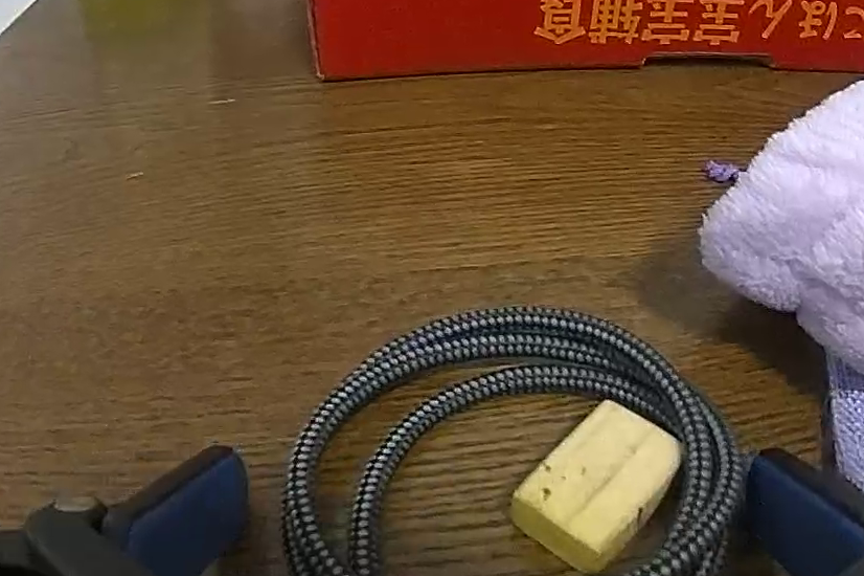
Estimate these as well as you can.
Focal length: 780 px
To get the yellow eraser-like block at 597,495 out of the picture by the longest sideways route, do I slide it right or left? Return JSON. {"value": "left"}
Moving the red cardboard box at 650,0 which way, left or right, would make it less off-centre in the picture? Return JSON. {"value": "left"}
